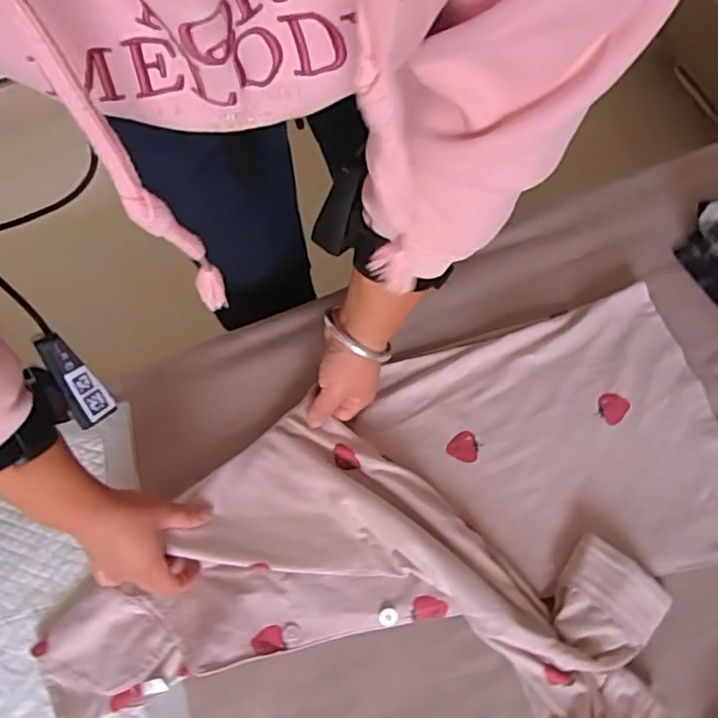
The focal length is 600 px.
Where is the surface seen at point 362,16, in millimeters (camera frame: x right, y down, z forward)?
(1, -103, 194)

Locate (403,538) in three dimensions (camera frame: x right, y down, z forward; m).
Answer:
(0.038, 0.156, 0.500)

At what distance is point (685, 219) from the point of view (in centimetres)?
64.9

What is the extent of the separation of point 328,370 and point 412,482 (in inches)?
4.96

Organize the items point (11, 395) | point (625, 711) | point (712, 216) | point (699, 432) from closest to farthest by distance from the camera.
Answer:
point (11, 395) → point (625, 711) → point (699, 432) → point (712, 216)

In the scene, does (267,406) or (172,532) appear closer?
(172,532)

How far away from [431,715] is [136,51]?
0.49m

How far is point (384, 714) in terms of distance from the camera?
1.548ft

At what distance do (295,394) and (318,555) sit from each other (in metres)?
0.17

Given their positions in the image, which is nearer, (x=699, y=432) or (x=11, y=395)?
(x=11, y=395)

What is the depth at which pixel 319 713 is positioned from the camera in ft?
1.57

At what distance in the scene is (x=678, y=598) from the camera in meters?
0.50

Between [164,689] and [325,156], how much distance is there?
560 mm

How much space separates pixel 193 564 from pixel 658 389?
46.1 cm

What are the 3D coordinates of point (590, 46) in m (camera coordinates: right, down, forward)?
(0.112, -0.149, 0.308)

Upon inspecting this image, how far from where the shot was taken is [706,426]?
0.56 metres

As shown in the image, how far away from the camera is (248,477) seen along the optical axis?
1.798 feet

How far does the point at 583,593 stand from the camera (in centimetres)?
47.9

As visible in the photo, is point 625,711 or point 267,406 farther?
point 267,406

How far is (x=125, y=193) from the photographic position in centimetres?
26.1

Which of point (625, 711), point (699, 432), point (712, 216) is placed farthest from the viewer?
point (712, 216)

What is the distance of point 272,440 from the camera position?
0.56 meters

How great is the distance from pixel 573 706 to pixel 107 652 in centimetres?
39.2
